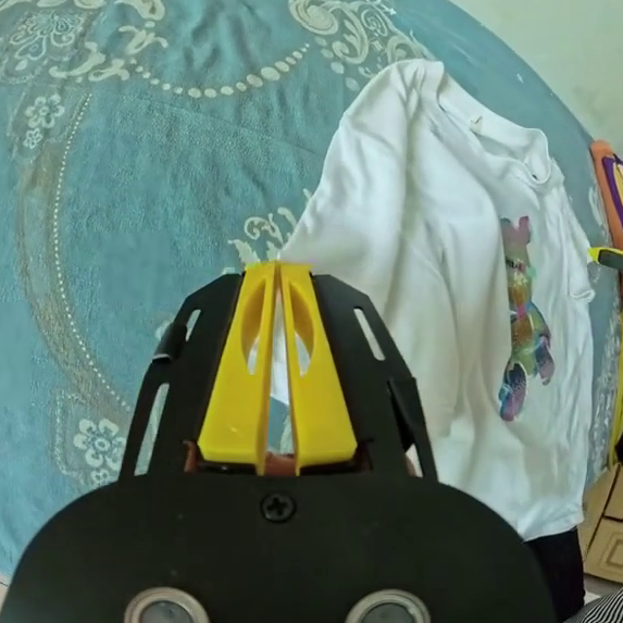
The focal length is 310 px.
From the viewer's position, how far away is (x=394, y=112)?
36.3 centimetres

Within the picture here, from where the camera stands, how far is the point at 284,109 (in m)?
0.315

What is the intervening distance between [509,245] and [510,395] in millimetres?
251

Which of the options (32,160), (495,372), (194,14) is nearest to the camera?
(32,160)

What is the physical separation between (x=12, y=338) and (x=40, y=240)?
3.86 inches

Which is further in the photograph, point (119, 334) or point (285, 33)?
point (285, 33)

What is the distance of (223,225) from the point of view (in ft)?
0.937

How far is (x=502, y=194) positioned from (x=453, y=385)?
0.353m

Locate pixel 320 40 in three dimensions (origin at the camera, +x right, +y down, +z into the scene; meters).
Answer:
(0.024, -0.403, 0.345)

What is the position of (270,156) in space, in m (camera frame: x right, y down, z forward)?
(-0.044, -0.171, 0.307)

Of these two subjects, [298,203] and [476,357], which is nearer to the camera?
[298,203]

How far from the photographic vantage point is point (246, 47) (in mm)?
299

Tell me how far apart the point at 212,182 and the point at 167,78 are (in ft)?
0.493

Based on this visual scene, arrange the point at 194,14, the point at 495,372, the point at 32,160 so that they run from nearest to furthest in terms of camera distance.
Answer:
the point at 32,160 < the point at 194,14 < the point at 495,372

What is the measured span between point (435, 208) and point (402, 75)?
224 mm

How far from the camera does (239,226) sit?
29.2cm

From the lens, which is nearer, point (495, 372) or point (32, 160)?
point (32, 160)

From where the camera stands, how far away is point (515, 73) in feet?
1.928

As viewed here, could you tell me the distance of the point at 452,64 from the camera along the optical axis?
0.461 metres

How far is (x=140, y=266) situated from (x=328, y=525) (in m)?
0.270

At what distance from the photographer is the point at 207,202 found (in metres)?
0.279

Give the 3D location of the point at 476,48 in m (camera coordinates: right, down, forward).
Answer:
(0.440, -0.631, 0.516)

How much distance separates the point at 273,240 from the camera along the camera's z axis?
1.001 ft
